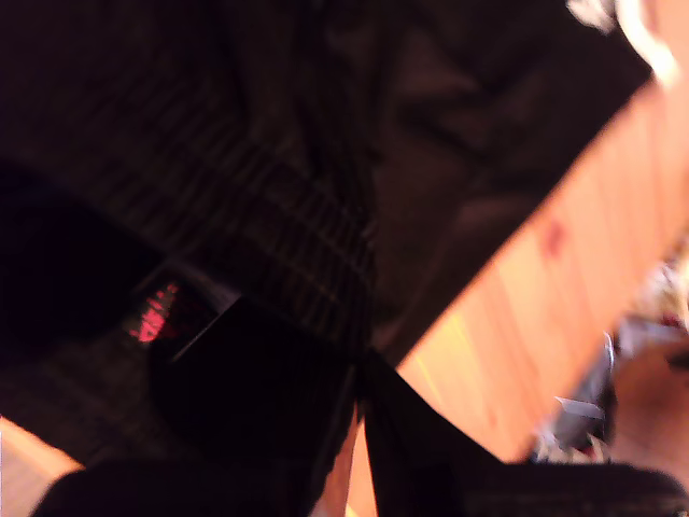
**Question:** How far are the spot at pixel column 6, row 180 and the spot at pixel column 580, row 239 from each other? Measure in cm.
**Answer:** approx. 43.1cm

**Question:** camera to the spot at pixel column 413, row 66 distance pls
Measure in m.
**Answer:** approx. 0.290m

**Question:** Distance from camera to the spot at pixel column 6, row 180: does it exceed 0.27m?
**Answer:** no

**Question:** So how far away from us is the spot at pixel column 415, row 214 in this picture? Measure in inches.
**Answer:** approx. 12.4in

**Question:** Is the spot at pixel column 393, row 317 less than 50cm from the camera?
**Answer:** yes

